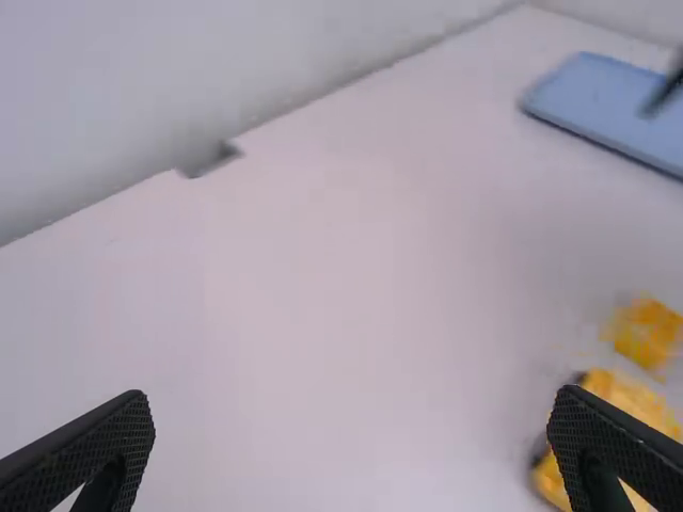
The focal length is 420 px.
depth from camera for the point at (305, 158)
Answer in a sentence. Looking through the camera, the point at (305, 158) is about 0.432 m away.
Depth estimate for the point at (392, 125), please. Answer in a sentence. The distance from the camera to the point at (392, 125) is 0.486 m.
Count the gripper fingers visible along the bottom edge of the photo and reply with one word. Two
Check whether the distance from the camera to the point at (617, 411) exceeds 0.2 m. No
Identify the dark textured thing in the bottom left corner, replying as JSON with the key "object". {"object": "gripper finger"}
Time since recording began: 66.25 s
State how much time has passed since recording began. 66.25 seconds
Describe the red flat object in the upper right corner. The flat object in the upper right corner is light blue, not red.
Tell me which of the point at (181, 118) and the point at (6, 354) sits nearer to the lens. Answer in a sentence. Comparing the point at (181, 118) with the point at (6, 354), the nearer to the camera is the point at (6, 354).
